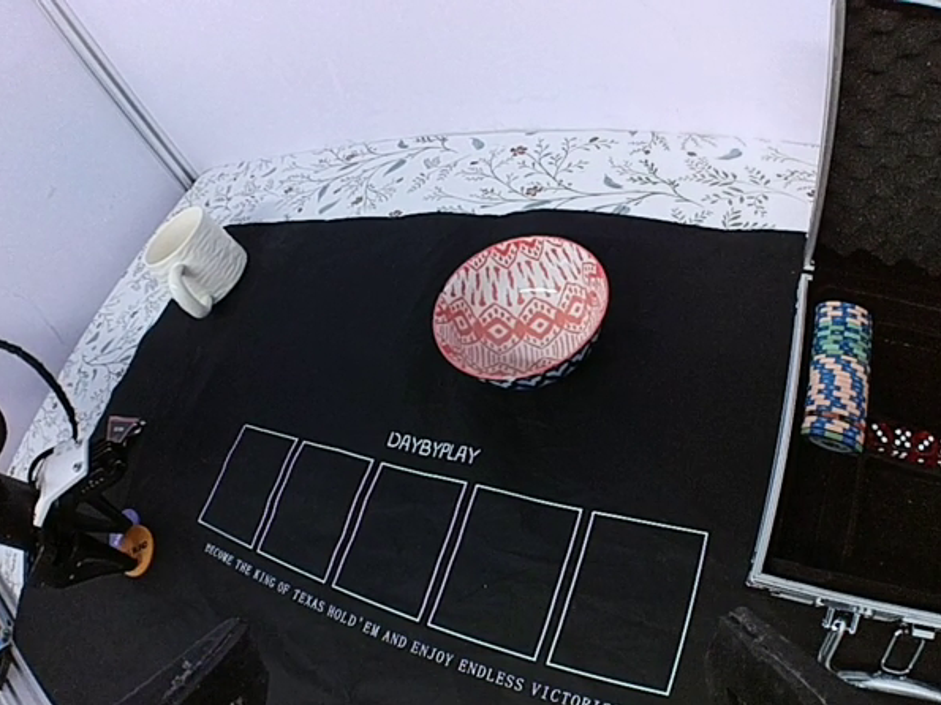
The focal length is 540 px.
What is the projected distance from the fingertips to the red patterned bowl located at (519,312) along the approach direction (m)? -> approx. 0.314 meters
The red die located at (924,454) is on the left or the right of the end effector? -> right
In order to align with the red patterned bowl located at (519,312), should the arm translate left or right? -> right
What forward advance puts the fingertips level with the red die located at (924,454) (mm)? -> approx. 132 millimeters
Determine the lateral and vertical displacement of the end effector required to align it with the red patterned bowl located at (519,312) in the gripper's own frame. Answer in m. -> right by 0.030 meters, down by 0.038 meters
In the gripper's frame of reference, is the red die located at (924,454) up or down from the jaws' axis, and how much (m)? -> down by 0.055 meters
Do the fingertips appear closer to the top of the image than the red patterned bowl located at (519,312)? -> no
